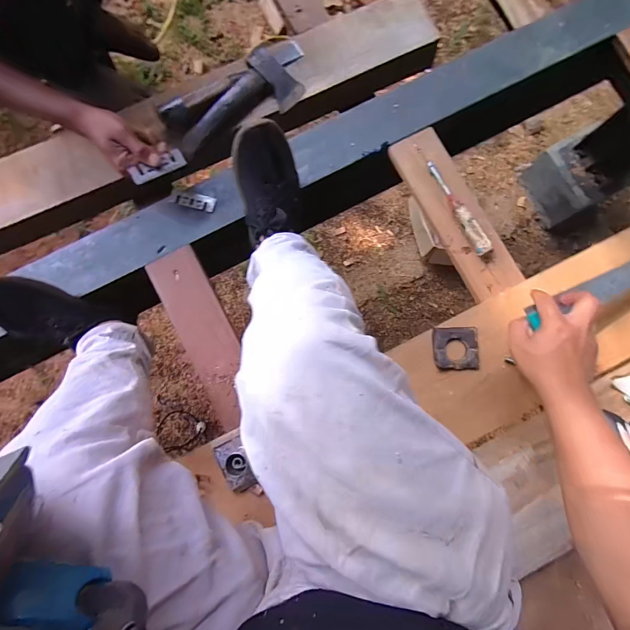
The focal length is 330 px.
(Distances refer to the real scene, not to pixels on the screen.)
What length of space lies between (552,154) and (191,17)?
1954mm

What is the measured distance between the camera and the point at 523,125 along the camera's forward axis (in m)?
1.605

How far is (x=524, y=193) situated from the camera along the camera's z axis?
157.1cm

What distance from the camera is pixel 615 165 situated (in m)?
1.256

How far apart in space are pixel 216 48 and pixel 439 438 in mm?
2221

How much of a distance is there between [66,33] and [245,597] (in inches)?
37.51

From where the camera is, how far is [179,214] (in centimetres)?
61.8

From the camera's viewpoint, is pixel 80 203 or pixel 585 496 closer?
pixel 585 496

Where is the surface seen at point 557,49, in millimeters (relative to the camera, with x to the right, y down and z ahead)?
(464, -506, 623)

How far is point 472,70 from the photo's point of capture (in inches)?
25.00

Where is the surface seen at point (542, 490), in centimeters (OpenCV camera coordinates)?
(33.3, 25.7, 47.3)

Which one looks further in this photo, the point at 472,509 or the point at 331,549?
the point at 472,509

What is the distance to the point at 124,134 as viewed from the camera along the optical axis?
0.488 metres

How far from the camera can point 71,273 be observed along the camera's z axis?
2.001 ft

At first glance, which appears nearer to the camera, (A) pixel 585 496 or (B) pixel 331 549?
(B) pixel 331 549

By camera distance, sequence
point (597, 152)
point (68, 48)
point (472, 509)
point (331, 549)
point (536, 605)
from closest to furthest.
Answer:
point (331, 549)
point (472, 509)
point (536, 605)
point (68, 48)
point (597, 152)

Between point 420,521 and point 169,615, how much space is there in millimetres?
231

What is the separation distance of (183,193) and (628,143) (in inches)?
61.18

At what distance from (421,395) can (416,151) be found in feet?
1.455

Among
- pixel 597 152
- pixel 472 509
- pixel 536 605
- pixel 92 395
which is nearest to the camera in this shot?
pixel 472 509

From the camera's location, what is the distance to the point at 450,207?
590 millimetres

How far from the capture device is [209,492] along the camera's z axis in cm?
54.1

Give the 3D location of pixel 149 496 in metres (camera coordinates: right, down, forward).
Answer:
(-0.160, 0.177, 0.323)
